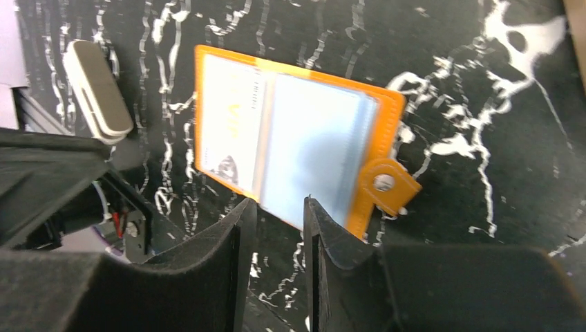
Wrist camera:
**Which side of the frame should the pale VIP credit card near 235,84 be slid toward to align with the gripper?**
right

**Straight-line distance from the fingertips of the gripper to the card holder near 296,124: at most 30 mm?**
No.

